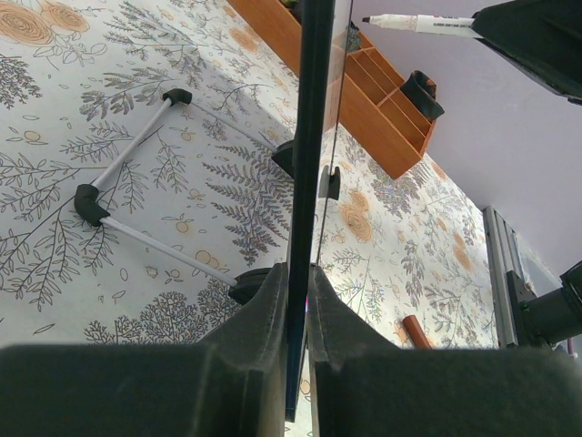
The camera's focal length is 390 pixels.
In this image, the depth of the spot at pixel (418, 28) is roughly 251 millimeters.
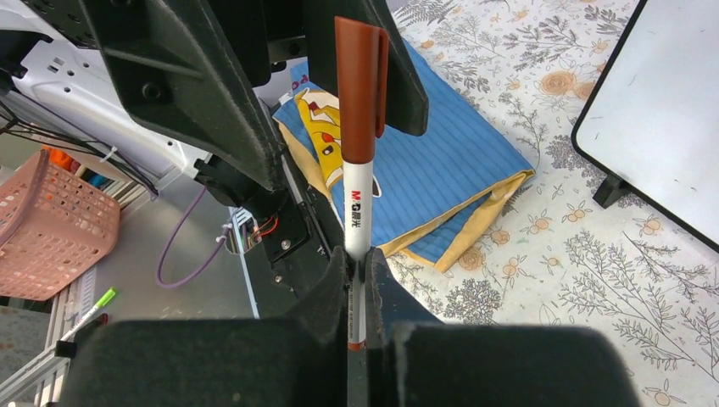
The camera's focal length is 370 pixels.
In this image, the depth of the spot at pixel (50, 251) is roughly 666 millimeters.
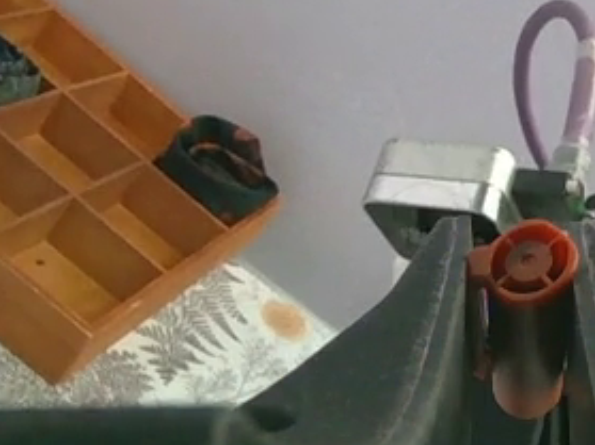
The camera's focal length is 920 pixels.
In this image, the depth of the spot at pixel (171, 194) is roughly 750 millimeters.
